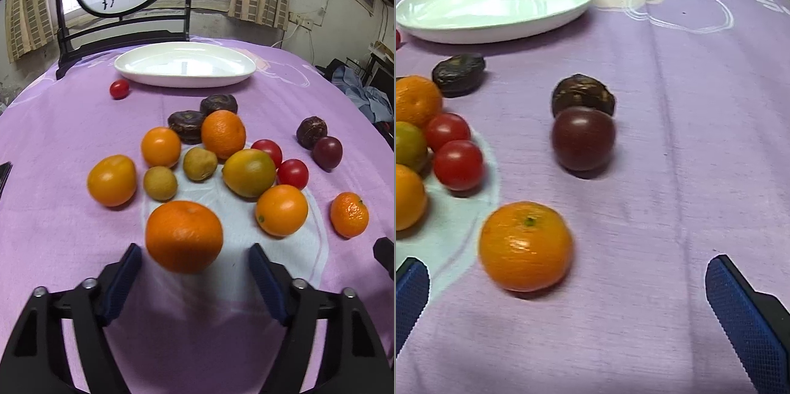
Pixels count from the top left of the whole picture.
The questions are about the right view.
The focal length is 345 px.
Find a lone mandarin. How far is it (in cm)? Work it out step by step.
Location: (525, 246)
Opposite edges: (477, 247), (574, 247)
Size in pixels = 574 - 477 = 97 px
True size ≈ 4.3 cm
Distance from the camera = focal length * true size / size in pixels = 345 * 4.3 / 97 = 15.3 cm
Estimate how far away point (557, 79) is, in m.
0.287
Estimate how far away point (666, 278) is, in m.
0.157
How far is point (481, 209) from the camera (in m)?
0.191
